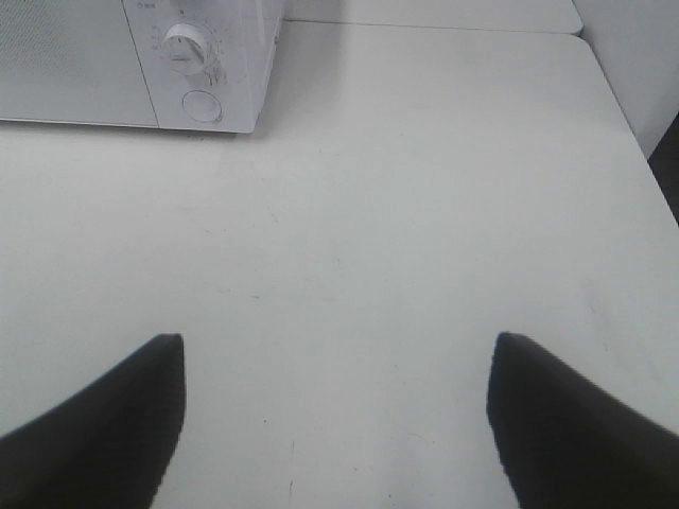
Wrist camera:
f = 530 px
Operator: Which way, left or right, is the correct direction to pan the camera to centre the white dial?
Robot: left
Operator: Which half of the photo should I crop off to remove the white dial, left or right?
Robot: left
